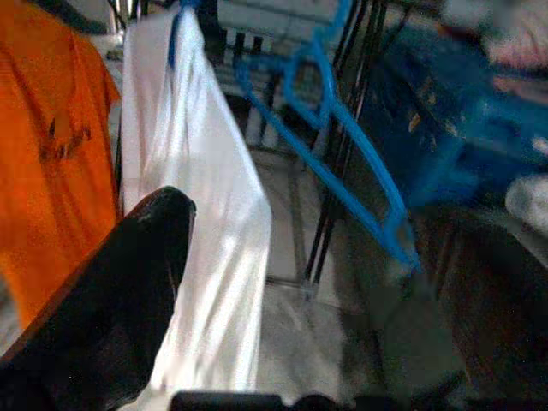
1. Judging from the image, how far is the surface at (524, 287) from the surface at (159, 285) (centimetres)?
7.4 centimetres
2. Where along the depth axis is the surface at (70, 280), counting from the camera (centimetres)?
6.4 centimetres
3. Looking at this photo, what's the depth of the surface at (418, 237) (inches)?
3.9 inches
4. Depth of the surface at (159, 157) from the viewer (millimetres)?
322 millimetres
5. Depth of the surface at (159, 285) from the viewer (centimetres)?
7.7 centimetres
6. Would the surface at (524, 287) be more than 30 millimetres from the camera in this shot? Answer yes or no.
yes
